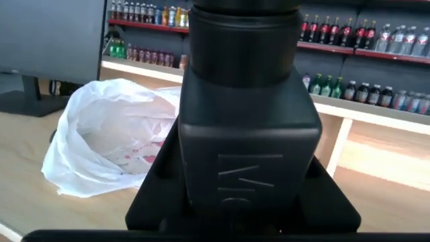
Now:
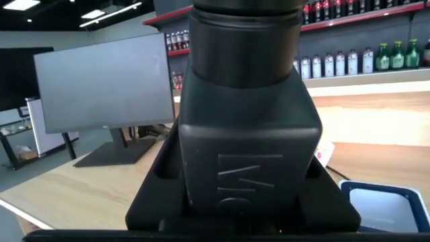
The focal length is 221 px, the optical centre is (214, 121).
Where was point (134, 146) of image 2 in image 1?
[50, 101]
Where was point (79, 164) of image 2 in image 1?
out of view
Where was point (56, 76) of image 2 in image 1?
out of view
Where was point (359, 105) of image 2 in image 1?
hidden
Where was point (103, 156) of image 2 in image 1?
[6, 102]
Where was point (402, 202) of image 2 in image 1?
hidden
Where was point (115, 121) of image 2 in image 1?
[29, 68]
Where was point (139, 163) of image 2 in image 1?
[46, 117]
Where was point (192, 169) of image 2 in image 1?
on the gripper
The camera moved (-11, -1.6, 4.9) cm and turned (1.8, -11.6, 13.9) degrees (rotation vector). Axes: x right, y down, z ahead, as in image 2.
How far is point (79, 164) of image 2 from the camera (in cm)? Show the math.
In image 1: out of view, so can't triangulate
Depth ≈ 71.9 cm
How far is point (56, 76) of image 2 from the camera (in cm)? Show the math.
In image 1: out of view, so can't triangulate
Depth ≈ 73.6 cm
